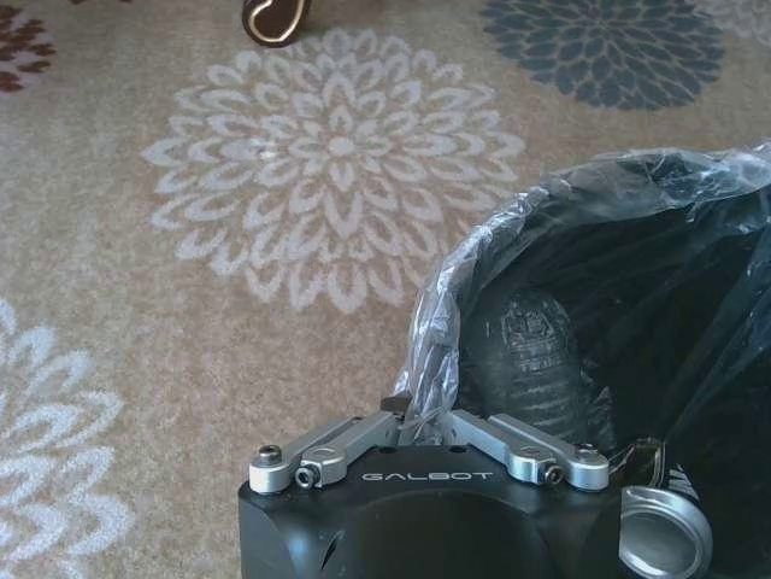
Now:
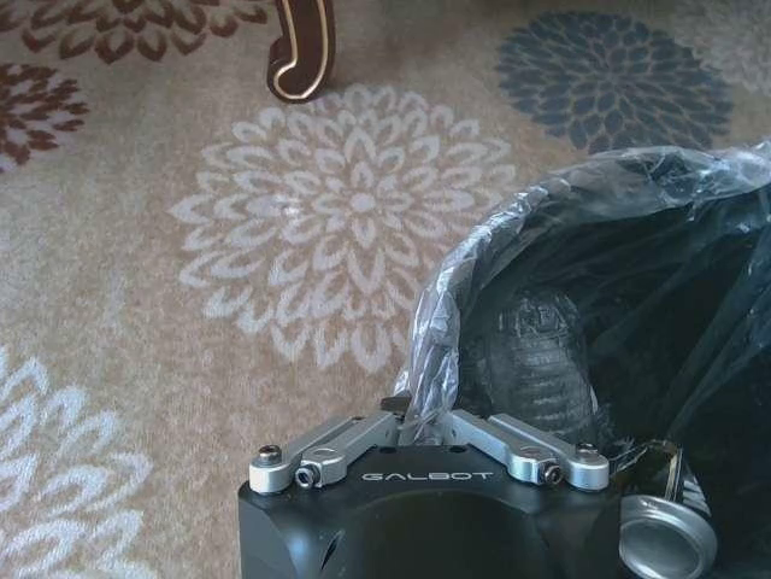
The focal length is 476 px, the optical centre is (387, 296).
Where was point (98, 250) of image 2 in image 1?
[67, 192]
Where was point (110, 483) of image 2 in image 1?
[80, 420]
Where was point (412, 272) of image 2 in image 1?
[391, 215]
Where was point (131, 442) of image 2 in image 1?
[102, 381]
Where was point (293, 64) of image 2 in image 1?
[268, 4]
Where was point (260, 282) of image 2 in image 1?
[235, 225]
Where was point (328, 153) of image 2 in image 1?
[306, 97]
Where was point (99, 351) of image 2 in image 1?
[68, 292]
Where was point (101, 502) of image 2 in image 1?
[71, 438]
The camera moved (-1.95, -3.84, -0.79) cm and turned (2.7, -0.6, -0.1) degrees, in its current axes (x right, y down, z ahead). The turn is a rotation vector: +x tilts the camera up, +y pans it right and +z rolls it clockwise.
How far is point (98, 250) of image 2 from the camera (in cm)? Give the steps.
In image 1: (67, 192)
Lens distortion: small
Without the rotation = (67, 192) rotated by (-2.7, 0.6, 0.1) degrees = (77, 215)
Shift in y = 215 - 250 = -35 px
Pixels from centre = 215 - 296 = -81 px
Depth = (focal length * move down - pixels from centre * move ahead) / shift = (476 * (-3.84) - (-81) * (-0.79)) / (-35) = (-1827.84 - 63.99) / (-35) = -1891.83 / (-35) = 54.1 cm
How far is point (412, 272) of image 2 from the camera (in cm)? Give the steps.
In image 1: (391, 215)
Lens distortion: small
Without the rotation = (391, 215) rotated by (-2.7, 0.6, 0.1) degrees = (396, 238)
Shift in y = 238 - 272 = -34 px
Pixels from centre = 238 - 296 = -58 px
Depth = (focal length * move down - pixels from centre * move ahead) / shift = (476 * (-3.84) - (-58) * (-0.79)) / (-34) = (-1827.84 - 45.82) / (-34) = -1873.66 / (-34) = 55.1 cm
